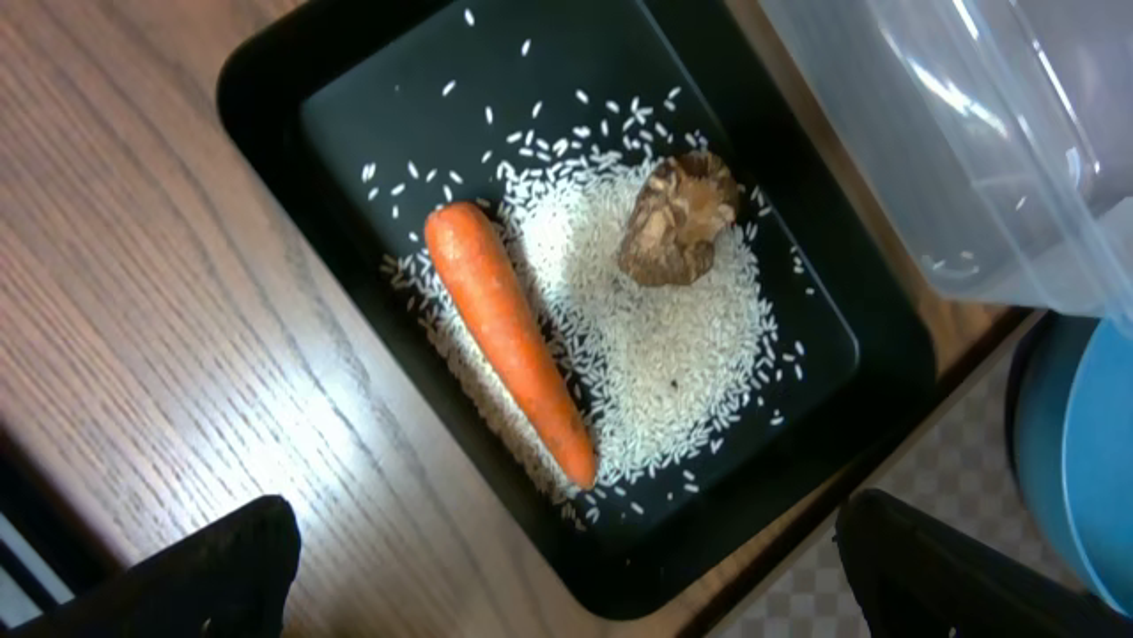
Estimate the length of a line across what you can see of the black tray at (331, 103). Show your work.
Real span ≈ 19.3 cm
Edge pixels: (401, 362), (774, 90)
Apparent span = √((774 - 401)² + (362 - 90)²) = 462 px
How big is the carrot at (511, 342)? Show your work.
Real span ≈ 13.3 cm
Edge pixels: (444, 207), (583, 486)
Apparent span = √((583 - 444)² + (486 - 207)²) = 312 px
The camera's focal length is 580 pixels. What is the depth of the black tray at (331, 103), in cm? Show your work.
Depth = focal length · real span / apparent span = 580 · 19.3 / 462 = 24.2 cm
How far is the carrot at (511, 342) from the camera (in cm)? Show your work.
Depth = focal length · real span / apparent span = 580 · 13.3 / 312 = 24.7 cm
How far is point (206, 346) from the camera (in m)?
0.25
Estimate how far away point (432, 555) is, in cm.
26.3
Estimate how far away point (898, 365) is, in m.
0.26
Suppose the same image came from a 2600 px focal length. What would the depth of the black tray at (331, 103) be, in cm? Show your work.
Depth = focal length · real span / apparent span = 2600 · 19.3 / 462 = 108.6 cm
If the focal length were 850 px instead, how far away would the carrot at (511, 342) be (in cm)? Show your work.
Depth = focal length · real span / apparent span = 850 · 13.3 / 312 = 36.2 cm
